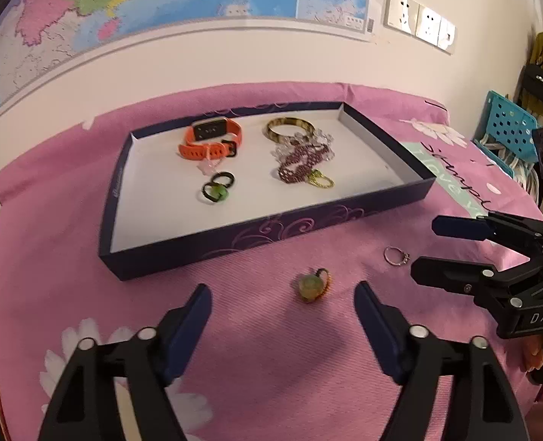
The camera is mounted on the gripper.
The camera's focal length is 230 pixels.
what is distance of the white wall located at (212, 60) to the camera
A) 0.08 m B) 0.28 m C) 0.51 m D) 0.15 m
B) 0.28 m
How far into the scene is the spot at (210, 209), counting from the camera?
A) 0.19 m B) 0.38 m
A) 0.19 m
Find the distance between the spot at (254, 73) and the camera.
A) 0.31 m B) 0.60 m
A) 0.31 m
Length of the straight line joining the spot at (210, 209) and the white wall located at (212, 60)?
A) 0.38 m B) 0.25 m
B) 0.25 m
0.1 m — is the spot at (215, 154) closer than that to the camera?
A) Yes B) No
B) No
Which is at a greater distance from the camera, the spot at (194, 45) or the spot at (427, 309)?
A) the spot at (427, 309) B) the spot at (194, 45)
B) the spot at (194, 45)
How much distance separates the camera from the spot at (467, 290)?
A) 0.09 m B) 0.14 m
A) 0.09 m
